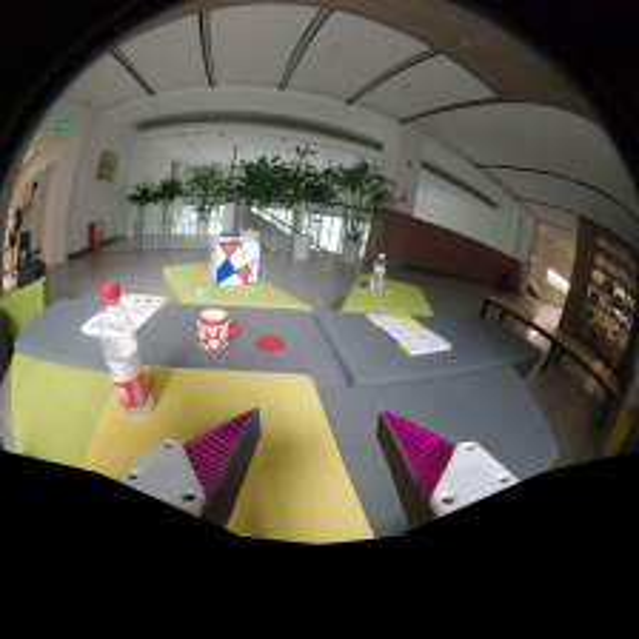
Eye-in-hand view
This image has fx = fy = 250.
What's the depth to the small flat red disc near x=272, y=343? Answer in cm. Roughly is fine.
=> ~73cm
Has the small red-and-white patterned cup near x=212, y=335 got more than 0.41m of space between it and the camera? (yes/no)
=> Yes
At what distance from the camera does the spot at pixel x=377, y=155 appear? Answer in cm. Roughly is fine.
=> ~533cm
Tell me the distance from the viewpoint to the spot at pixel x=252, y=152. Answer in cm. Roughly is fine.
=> ~530cm
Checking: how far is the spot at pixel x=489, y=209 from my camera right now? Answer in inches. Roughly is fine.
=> ~262in
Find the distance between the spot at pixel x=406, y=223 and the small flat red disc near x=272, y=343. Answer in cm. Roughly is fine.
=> ~459cm
